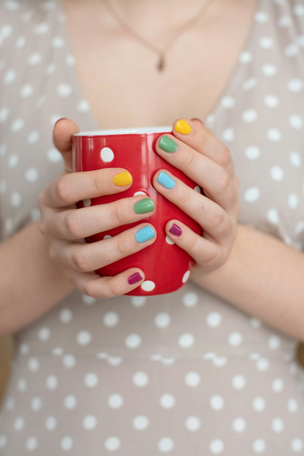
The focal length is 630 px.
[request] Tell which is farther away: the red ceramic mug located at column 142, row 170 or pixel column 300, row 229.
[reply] pixel column 300, row 229
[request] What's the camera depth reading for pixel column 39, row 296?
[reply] 543 mm
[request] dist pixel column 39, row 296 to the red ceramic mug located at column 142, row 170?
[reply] 190 mm
